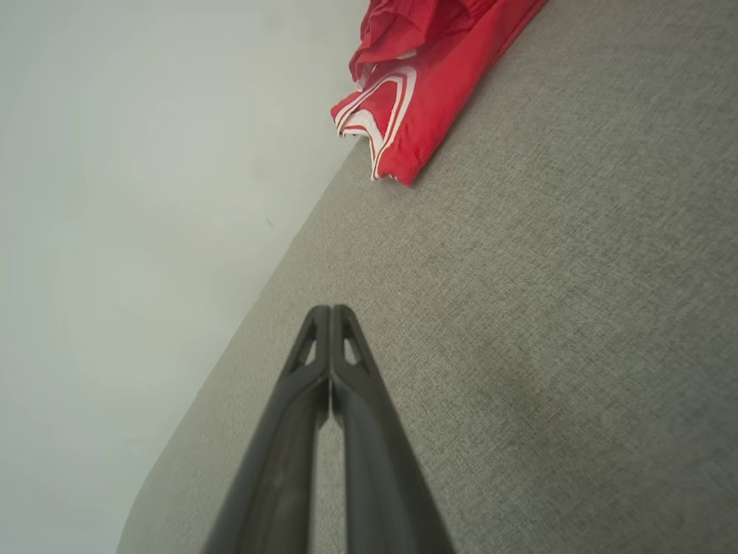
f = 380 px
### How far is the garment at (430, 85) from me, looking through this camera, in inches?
9.0

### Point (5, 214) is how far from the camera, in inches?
17.8

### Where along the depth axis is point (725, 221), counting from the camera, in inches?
4.4

